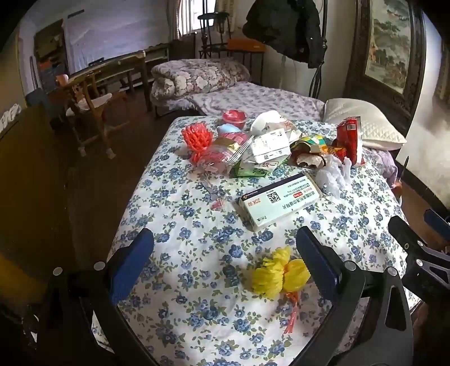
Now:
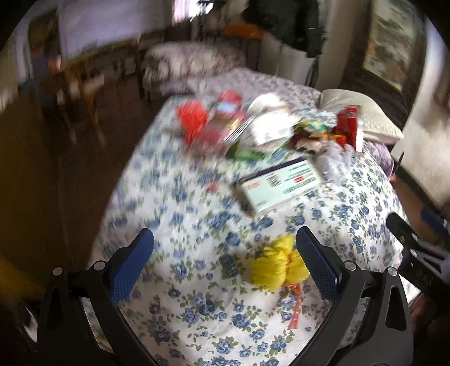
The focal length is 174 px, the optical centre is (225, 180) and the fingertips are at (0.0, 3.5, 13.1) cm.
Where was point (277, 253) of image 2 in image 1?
[274, 263]
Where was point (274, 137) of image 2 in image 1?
[274, 155]
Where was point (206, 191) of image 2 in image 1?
[211, 207]
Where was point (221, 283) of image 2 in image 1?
[224, 291]
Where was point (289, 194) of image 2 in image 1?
[288, 209]
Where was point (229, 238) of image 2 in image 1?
[232, 250]
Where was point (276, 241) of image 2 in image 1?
[275, 252]
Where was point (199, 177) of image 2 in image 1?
[205, 195]
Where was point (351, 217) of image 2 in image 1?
[350, 228]
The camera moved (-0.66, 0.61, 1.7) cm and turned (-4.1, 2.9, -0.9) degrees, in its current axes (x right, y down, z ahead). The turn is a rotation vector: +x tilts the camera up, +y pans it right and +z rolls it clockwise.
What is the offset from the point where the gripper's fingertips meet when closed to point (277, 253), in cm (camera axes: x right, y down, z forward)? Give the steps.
Match in image 1: (274, 263)
Lens distortion: too large to triangulate
Depth ~ 13.4 cm
Right of the camera ~ 4.4 cm
Down from the camera ~ 6.2 cm
Offset = (right, down, depth) - fingertips = (4.4, 6.2, 13.4) - (0.0, 3.5, 13.1) = (4.4, 2.7, 0.3) cm
Between the fingers? no
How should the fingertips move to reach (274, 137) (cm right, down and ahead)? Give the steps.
Match in image 1: (274, 155)
Lens distortion: small
Corrected for the turn = (274, 155) rotated by (4.1, -2.9, 0.9) degrees = (266, 143)
Parallax in x = 266 - 274 = -8 px, too small to triangulate
Depth ~ 19.9 cm
Right of the camera ~ 5.8 cm
Down from the camera ~ -5.1 cm
Offset = (right, down, depth) - fingertips = (5.8, -5.1, 19.9) - (0.0, 3.5, 13.1) = (5.8, -8.6, 6.8) cm
Between the fingers? no
